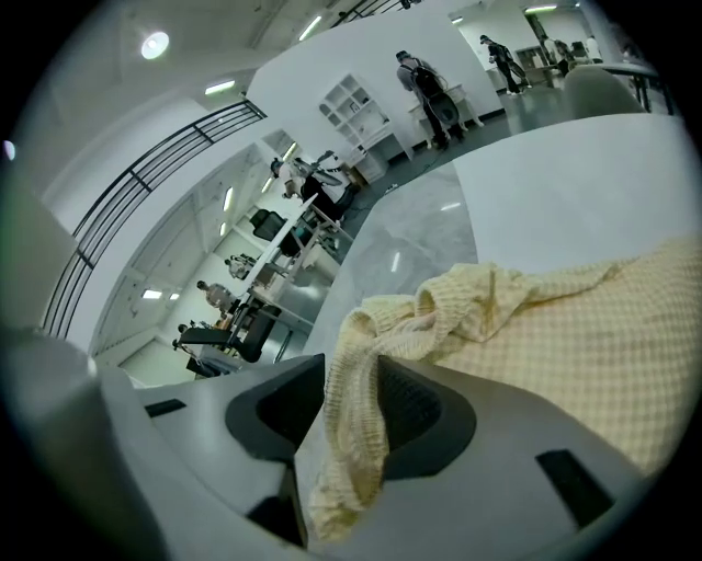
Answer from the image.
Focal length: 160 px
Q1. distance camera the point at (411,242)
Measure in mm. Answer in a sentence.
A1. The camera is separated from the point at (411,242) by 219 mm.

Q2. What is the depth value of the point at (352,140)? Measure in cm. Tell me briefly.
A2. The point at (352,140) sits 283.1 cm from the camera.

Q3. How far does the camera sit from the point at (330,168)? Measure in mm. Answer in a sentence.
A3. The distance between the lens and the point at (330,168) is 3065 mm.

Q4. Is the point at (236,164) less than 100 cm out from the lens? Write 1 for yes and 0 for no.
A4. 0

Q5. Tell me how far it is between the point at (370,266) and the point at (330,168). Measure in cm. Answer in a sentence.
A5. The real-world distance between the point at (370,266) and the point at (330,168) is approximately 362.3 cm.

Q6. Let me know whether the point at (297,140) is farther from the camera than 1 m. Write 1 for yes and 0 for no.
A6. 1

